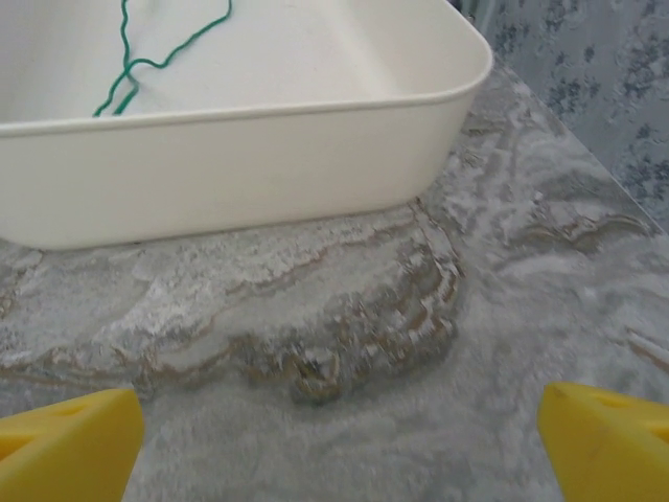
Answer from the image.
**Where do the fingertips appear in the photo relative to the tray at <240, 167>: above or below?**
below

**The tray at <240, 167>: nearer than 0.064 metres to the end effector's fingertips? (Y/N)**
N

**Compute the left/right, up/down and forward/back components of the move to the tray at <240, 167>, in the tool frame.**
left by 0.039 metres, up by 0.032 metres, forward by 0.095 metres

